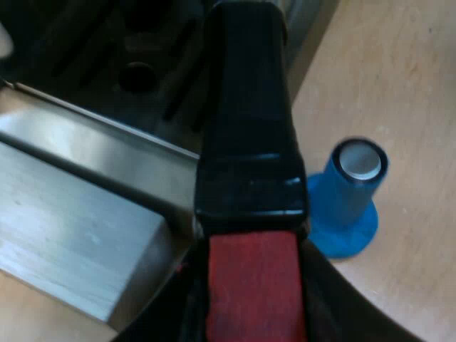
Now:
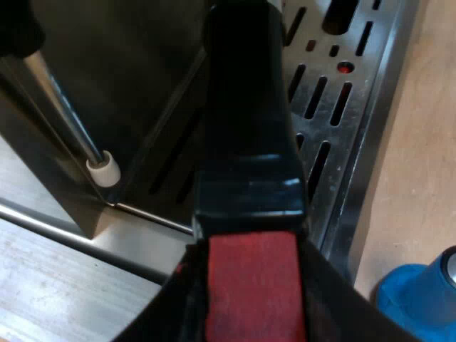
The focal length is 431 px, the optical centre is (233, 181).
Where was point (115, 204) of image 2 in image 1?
[14, 84]
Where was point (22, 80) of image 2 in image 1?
out of view
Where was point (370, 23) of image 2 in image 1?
out of view
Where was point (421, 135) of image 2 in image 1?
[358, 53]
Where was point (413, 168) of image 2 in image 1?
[345, 84]
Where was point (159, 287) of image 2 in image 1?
on the gripper
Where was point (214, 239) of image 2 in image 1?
moved
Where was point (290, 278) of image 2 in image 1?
on the gripper
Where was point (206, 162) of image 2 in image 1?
moved
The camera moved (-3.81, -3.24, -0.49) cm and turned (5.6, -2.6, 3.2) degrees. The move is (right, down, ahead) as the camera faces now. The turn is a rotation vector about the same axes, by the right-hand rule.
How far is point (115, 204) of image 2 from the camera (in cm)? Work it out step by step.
Same point in image 1: (14, 84)
Lens distortion: small
Without the rotation = (14, 84) rotated by (-5.6, 2.6, -3.2) degrees = (37, 140)
Disparity in x = 37 − 115 = -78 px
Pixels from centre = 37 − 233 = -196 px
Depth = (focal length × move right − pixels from centre × move ahead) ÷ disparity = (431 × (-3.81) − (-196) × (-0.49)) ÷ (-78) = (-1642.11 − 96.04) ÷ (-78) = -1738.15 ÷ (-78) = 22.3 cm
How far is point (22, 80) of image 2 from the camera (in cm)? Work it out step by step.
Same point in image 1: out of view, so can't triangulate
Depth by eye ≈ 14.9 cm
